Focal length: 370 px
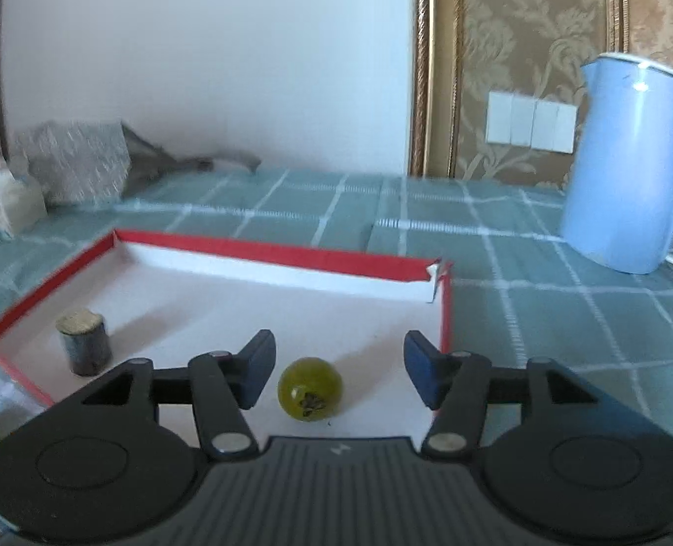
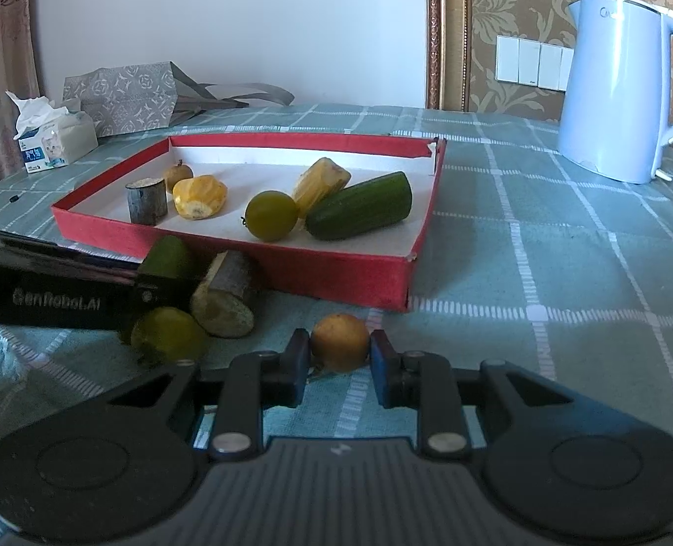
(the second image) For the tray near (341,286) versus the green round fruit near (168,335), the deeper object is the tray.
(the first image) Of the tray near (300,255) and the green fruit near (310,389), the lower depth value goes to the green fruit.
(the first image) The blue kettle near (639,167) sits 0.273 m from the camera.
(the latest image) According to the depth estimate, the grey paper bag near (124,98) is 0.522 m from the camera.
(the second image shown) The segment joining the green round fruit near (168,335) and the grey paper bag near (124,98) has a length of 0.580 m.
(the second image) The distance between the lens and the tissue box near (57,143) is 0.442 m.
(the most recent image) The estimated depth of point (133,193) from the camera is 0.263 m.
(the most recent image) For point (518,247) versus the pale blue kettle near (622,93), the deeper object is the pale blue kettle near (622,93).
